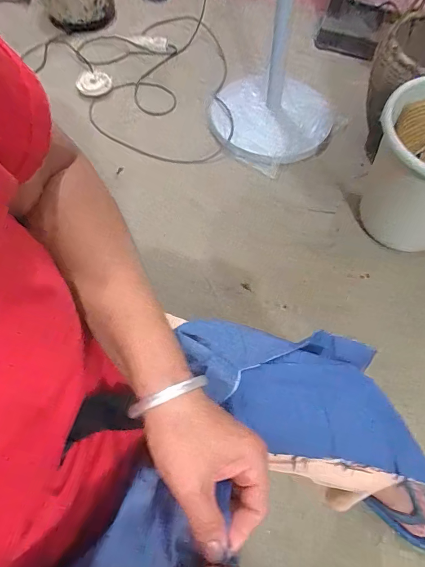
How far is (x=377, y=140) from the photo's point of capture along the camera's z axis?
3.592 feet

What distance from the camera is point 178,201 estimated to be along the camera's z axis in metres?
1.157

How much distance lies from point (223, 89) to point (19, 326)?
1440 millimetres

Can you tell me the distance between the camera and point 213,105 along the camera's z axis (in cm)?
132.6

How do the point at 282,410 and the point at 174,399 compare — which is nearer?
the point at 174,399

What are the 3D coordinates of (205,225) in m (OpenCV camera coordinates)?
(-0.017, -0.165, 1.101)

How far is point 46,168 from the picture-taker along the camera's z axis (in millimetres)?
278

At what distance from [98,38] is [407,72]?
1099 mm

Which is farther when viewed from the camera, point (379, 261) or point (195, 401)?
point (379, 261)

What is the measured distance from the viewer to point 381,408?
370mm

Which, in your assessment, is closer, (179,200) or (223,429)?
(223,429)

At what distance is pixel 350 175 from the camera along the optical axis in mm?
1175

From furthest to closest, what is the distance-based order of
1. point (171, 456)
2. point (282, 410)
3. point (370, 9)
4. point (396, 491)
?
point (370, 9) > point (396, 491) > point (282, 410) > point (171, 456)

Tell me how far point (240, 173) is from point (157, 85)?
485 mm

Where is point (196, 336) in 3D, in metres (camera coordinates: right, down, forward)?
(-0.015, 0.058, 0.376)

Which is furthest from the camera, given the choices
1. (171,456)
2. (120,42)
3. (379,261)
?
(120,42)

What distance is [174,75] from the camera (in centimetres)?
147.2

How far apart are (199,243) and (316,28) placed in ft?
3.907

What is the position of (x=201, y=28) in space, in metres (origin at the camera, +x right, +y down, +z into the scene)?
(-0.033, -1.002, 1.573)

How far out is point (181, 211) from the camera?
1135mm

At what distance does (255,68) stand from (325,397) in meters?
1.380

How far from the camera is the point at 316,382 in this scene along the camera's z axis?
0.378m

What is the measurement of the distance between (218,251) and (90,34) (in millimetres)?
1053
